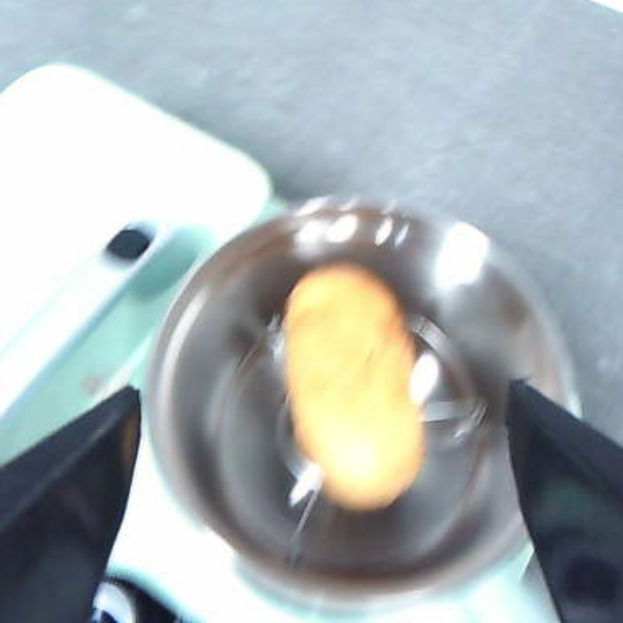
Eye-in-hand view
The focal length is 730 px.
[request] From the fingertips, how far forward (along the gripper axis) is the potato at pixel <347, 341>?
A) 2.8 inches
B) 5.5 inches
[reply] B)
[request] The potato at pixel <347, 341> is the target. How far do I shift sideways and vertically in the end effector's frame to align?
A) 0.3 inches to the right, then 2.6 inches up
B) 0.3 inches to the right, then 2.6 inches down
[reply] B)
